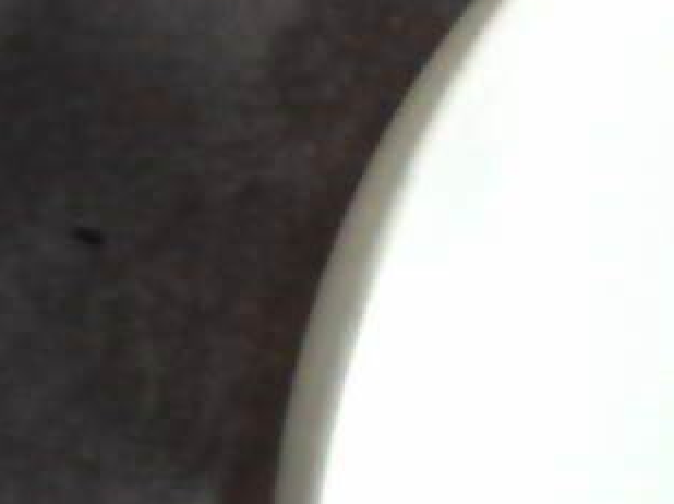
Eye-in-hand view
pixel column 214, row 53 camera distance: 5.1 in.
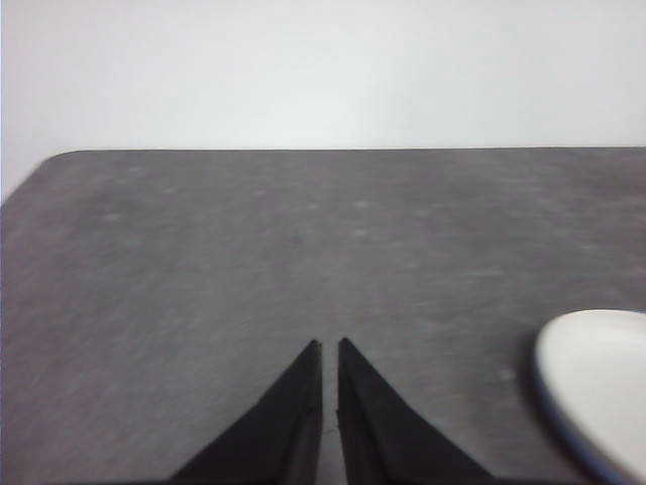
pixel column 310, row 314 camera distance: 16.2 in.
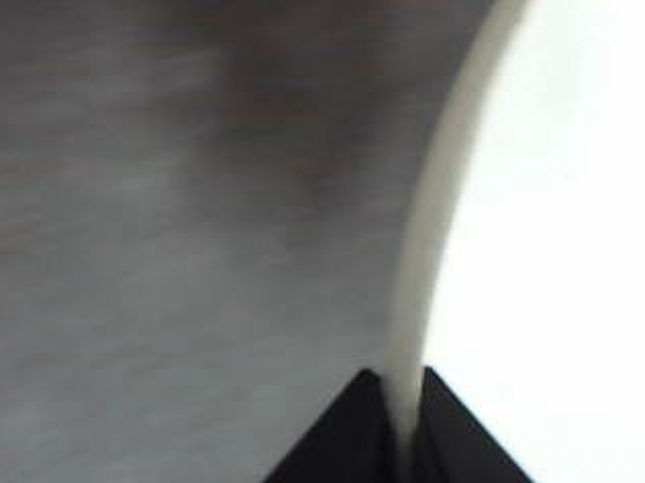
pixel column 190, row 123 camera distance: 9.2 in.
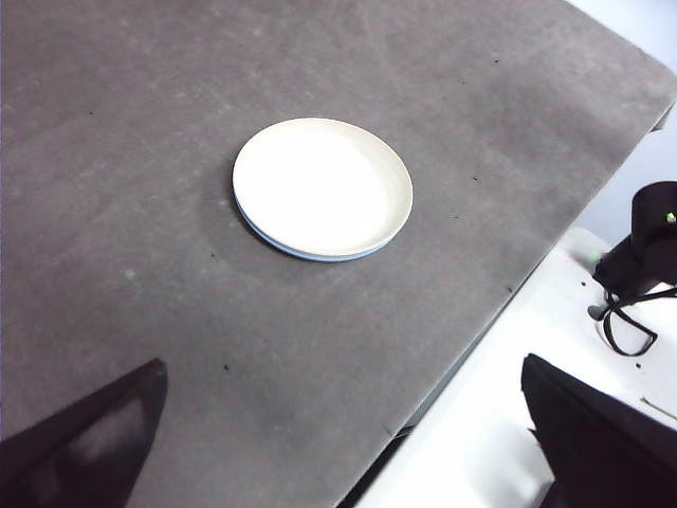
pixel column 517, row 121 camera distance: 27.7 in.
